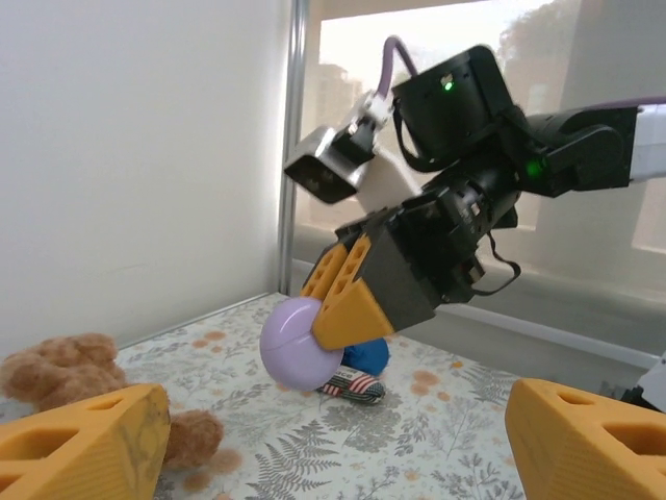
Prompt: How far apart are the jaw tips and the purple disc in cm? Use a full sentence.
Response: The gap from the gripper tips to the purple disc is around 12.2 cm.

